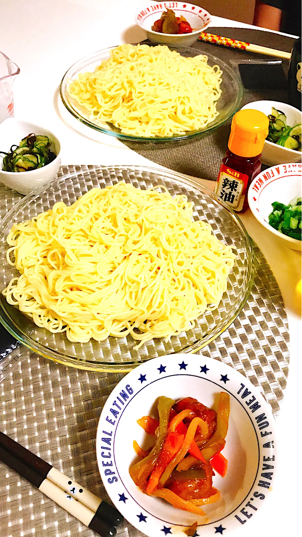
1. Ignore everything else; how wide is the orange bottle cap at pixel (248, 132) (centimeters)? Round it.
Maybe 3 centimeters.
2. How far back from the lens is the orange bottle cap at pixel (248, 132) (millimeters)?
It's 497 millimeters away.
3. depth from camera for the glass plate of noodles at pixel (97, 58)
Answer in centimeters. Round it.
It's roughly 74 centimeters from the lens.
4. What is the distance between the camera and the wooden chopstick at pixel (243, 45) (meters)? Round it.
I'd estimate 0.78 meters.
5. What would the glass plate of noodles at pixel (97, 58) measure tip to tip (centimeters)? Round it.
Maybe 23 centimeters.
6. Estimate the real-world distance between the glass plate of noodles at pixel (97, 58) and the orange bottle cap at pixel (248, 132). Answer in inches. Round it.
roughly 13 inches
